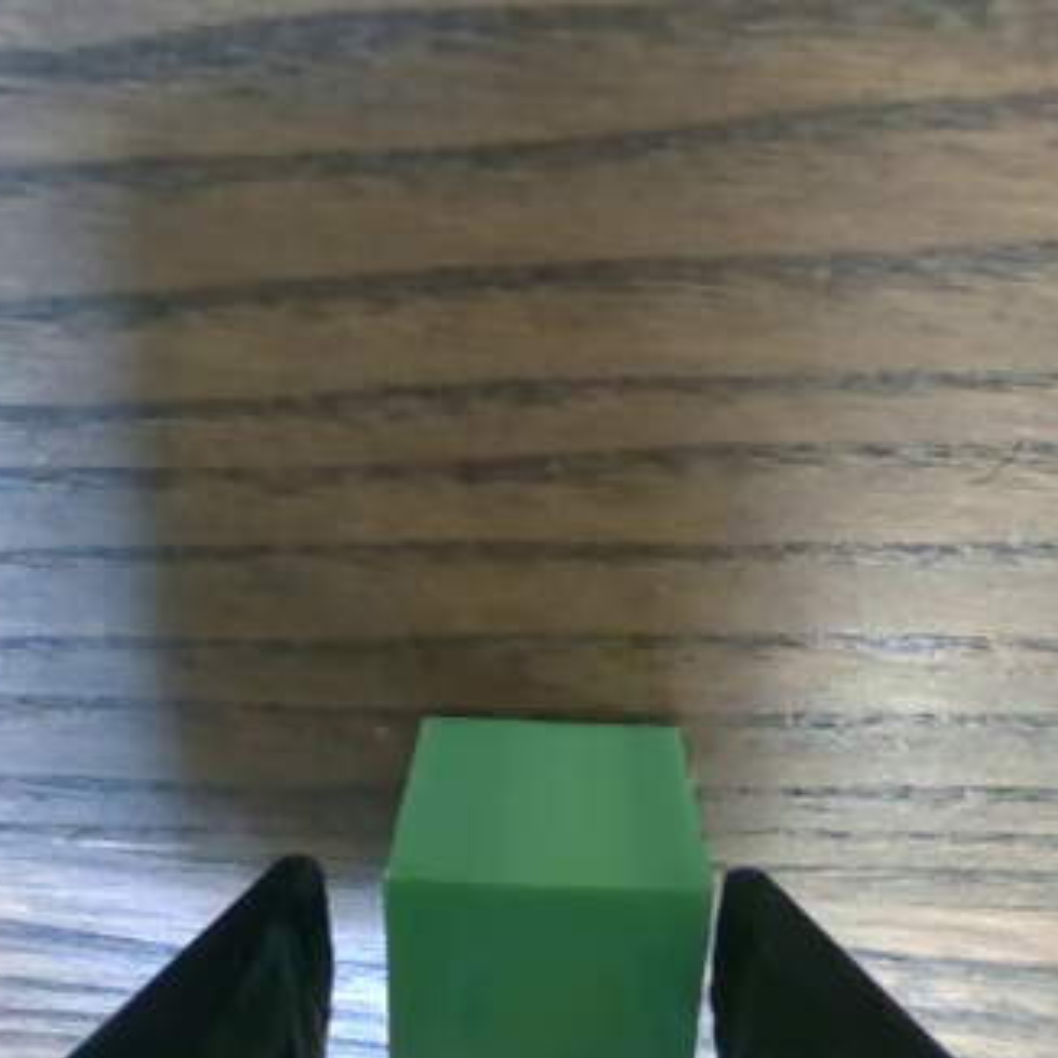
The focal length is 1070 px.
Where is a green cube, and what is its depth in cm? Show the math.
Pixel: (553, 881)
Endpoints: (389, 916), (707, 930)
Size in pixels = sqrt((707 - 389)^2 + (930 - 916)^2) = 318 px
True size ≈ 2.5 cm
Depth = focal length * true size / size in pixels = 1070 * 2.5 / 318 = 8.4 cm
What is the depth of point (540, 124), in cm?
9.2
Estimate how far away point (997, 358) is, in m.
0.10
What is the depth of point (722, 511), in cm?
10.3
